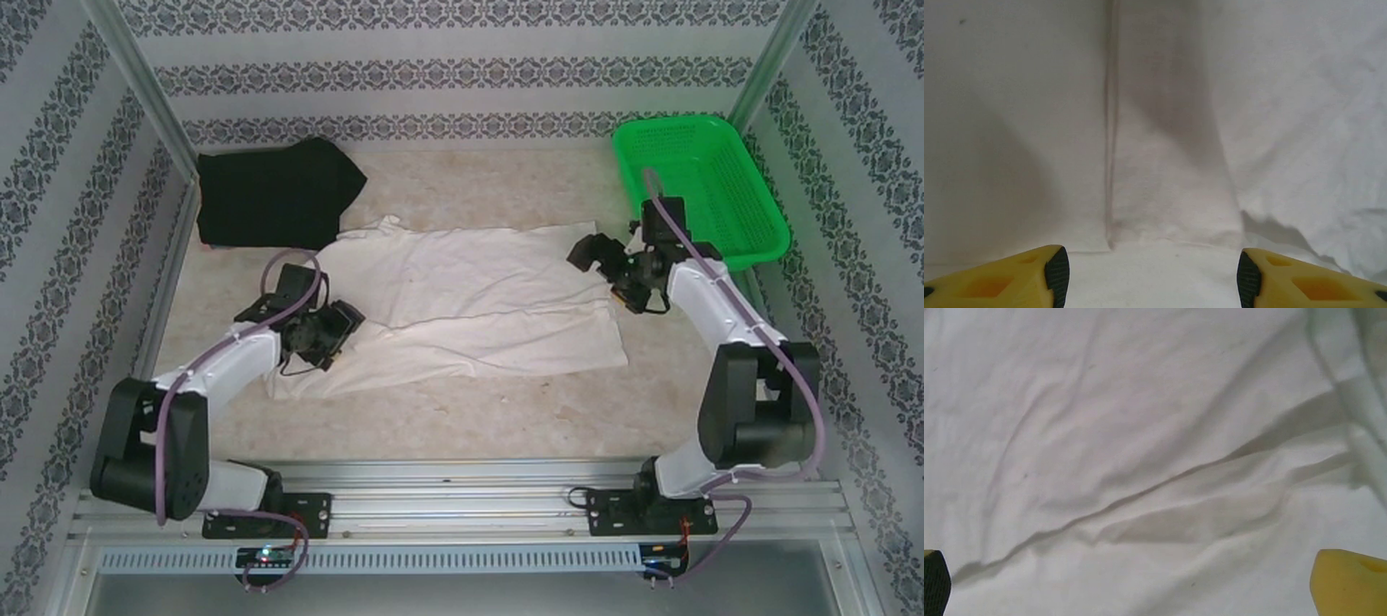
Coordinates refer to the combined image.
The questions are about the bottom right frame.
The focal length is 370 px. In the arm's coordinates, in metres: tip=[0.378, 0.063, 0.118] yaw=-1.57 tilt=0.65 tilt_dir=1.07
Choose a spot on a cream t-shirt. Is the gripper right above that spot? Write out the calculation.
Cream t-shirt: at (1109, 387)
Going straight down, the gripper lands at: (1248, 473)
Offset right in the image ~ -0.080 m
Offset up in the image ~ 0.040 m
Image right, in the arm's axes = (cos(yaw), sin(yaw)) = (cos(-1.57), sin(-1.57)) = (0.001, -1.000)
Image up, in the arm's axes = (-sin(yaw), cos(yaw)) = (1.000, 0.001)
Move = offset right * image right + offset up * image up = -0.080 * (0.001, -1.000) + 0.040 * (1.000, 0.001) = (0.040, 0.080) m
Goal = tip + move = (0.378, 0.063) + (0.040, 0.080) = (0.418, 0.143) m
Distance to move = sqrt(0.040**2 + 0.080**2) = 0.089 m
Lined up (within 0.02 m)? 0.089 >= 0.02, so no
